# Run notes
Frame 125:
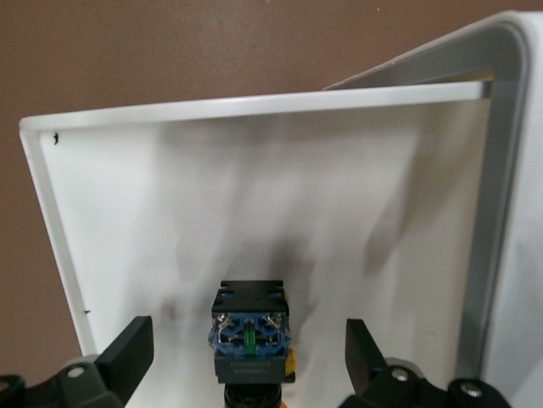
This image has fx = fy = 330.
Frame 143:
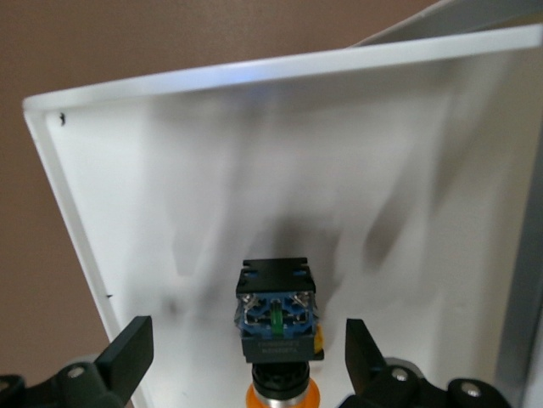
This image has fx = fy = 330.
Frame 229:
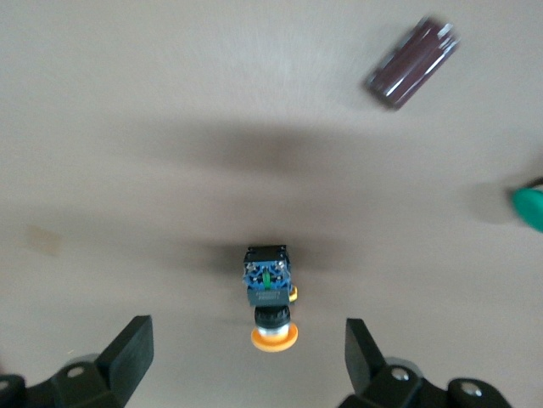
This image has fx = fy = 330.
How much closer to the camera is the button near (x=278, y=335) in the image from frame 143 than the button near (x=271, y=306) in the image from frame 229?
11.8 centimetres

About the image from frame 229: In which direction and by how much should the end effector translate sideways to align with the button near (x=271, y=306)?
right: 1.0 centimetres

